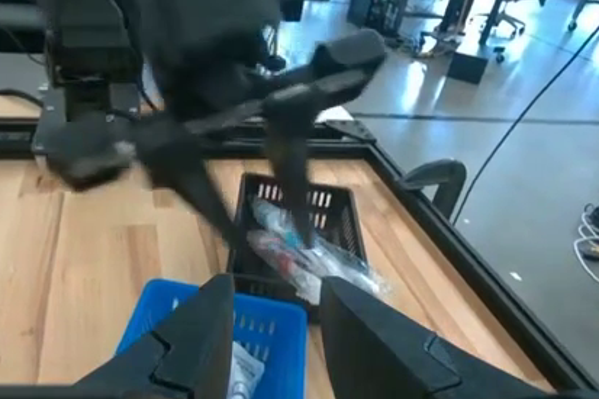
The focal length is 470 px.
Q: Would a straight-line move of 6 inches from the gripper's fingertips be enough to reach the blue bin located at <269, 331>? Write 1 for yes and 0 for no.
A: 0
Q: Please indicate whether the black bin located at <334, 214> is to the right or left of the gripper jaws in the image.
A: right
Q: Picture-wise, does getting the black bin located at <334, 214> to the blue bin located at <269, 331> require moving it down or up?
A: down
